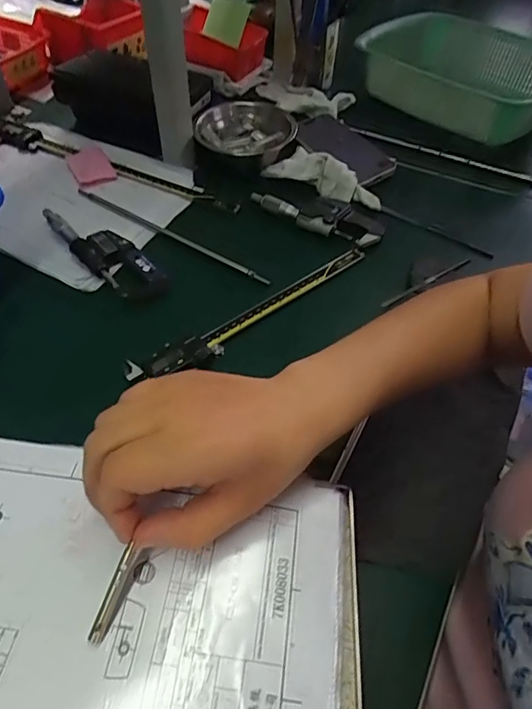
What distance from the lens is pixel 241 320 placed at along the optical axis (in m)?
0.488

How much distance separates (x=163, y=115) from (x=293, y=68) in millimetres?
283

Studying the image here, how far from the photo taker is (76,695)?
8.71 inches

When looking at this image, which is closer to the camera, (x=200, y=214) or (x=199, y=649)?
(x=199, y=649)

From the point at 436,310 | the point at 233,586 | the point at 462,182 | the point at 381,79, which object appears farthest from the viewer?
the point at 381,79

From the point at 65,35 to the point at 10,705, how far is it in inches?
31.84

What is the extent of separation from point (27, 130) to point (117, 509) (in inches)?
24.01

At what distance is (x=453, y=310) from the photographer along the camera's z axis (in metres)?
0.328

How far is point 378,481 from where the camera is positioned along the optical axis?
0.390m

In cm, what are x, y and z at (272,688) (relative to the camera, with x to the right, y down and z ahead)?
(0.3, 14.8, 22.4)

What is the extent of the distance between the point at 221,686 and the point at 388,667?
0.162 meters

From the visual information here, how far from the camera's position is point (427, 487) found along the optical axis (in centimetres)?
38.9

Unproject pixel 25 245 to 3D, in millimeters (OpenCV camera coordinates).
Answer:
(-262, -119, 551)

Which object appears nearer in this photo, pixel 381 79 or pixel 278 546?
pixel 278 546

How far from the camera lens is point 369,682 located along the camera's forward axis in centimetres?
33.1

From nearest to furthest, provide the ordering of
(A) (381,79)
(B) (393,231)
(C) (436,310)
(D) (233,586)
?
(D) (233,586), (C) (436,310), (B) (393,231), (A) (381,79)

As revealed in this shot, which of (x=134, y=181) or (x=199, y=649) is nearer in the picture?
(x=199, y=649)

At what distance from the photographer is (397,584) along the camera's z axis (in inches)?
13.91

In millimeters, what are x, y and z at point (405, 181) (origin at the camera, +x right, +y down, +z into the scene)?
(173, -216, 628)

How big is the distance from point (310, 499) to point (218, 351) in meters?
0.212

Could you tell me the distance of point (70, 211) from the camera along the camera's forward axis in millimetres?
601

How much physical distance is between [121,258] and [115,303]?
5.0 centimetres

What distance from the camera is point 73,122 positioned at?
0.697 m
